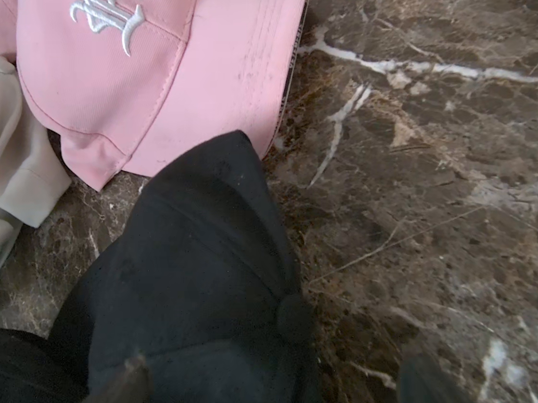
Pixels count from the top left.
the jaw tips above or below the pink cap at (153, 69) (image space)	Below
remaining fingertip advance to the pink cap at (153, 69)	15.5 cm
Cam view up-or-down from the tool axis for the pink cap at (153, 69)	Up
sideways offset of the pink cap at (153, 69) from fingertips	Left by 8.1 cm
